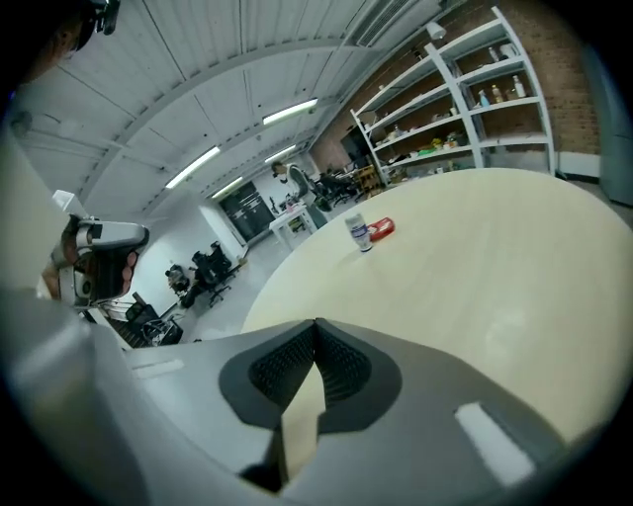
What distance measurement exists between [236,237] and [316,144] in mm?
5062

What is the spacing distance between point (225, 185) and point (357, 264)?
228.35 inches

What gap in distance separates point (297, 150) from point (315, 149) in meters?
0.849

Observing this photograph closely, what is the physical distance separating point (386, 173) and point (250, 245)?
219.67 inches

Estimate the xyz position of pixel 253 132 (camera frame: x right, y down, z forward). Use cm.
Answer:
(-145.4, -257.6, 275.5)

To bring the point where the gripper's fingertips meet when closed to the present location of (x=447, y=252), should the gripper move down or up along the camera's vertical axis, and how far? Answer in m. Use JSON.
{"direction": "up", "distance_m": 0.042}

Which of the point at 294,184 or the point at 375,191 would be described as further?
the point at 375,191

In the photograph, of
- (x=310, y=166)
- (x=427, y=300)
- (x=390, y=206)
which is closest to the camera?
(x=427, y=300)

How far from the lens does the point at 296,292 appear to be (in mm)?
368

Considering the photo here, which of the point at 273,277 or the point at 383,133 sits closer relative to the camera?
the point at 273,277

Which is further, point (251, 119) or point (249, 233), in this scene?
point (249, 233)

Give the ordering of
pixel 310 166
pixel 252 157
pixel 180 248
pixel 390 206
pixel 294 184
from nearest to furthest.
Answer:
1. pixel 390 206
2. pixel 294 184
3. pixel 180 248
4. pixel 252 157
5. pixel 310 166

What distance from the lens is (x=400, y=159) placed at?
2484mm

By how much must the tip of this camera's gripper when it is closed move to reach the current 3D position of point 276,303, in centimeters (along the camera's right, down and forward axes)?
(-10.0, 9.6, 25.7)

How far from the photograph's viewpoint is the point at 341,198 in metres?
4.674

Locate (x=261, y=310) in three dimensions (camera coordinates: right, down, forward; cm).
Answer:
(-15.2, 17.4, 37.1)

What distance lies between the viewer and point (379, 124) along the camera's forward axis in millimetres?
2159

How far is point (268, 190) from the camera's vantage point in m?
5.729

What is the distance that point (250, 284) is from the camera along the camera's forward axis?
109.30 inches

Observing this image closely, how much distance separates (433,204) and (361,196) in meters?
3.844

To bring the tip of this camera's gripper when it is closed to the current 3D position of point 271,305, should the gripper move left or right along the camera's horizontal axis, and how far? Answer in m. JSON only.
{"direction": "left", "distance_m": 0.115}

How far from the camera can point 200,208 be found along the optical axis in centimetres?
389.8

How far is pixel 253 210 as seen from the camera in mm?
5667

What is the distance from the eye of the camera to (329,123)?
402.4 cm

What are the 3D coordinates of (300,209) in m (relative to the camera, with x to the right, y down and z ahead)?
(-0.245, -0.518, 2.029)

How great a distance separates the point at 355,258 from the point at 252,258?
4.798 meters

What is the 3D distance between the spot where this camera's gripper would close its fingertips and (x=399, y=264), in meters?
0.226
